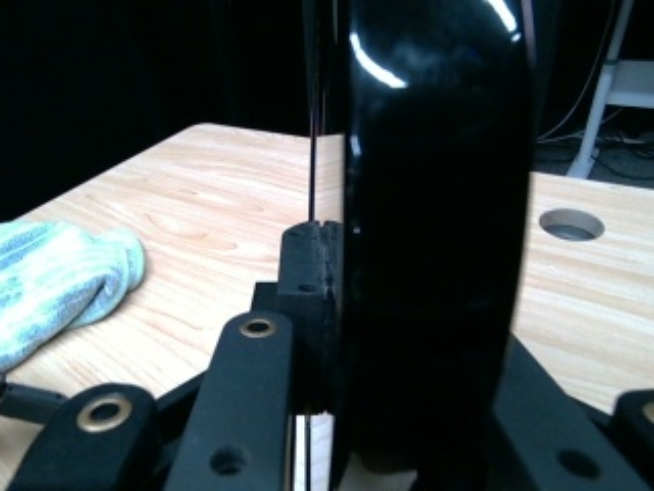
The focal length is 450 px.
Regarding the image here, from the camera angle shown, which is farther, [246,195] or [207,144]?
[207,144]

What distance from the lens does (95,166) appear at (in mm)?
1174

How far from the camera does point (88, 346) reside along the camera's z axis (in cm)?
32.9

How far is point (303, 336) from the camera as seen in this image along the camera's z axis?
8.4 cm

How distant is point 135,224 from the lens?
46.9 centimetres

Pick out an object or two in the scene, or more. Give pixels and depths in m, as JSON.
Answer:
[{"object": "plate", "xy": [430, 228], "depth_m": 0.048}]

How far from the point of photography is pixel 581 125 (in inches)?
71.27

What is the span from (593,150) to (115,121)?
5.676 feet

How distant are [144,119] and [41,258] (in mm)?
1038

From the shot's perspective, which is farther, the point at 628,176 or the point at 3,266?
the point at 628,176

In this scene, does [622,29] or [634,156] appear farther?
[634,156]

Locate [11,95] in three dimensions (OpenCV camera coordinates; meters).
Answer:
(-0.703, -0.335, 0.947)

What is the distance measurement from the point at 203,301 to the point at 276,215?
0.131 m

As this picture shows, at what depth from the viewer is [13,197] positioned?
3.272 feet

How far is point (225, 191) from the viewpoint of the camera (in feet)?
1.664

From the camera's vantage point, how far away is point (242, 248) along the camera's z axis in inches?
16.21

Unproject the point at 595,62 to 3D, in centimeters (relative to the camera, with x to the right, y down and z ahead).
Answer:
(99.5, -68.0, 168.9)

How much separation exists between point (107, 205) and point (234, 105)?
1003 mm
